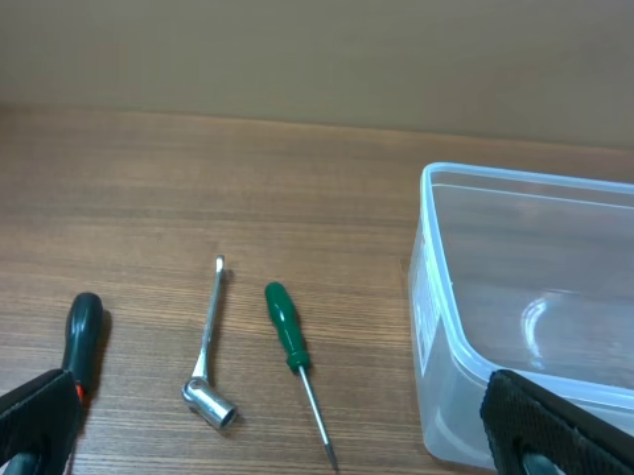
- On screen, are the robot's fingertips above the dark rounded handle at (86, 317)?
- no
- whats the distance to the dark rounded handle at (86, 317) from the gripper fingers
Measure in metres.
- approximately 0.228m
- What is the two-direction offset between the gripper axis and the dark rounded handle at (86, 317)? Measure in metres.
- 0.130m left and 0.098m down
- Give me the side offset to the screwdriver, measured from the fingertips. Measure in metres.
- 0.004m left
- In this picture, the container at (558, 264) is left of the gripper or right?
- right
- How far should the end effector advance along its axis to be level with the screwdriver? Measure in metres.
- approximately 0.188m
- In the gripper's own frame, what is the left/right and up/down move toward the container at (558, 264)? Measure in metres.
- 0.216m right and 0.094m down
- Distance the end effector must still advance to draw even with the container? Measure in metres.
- approximately 0.223m
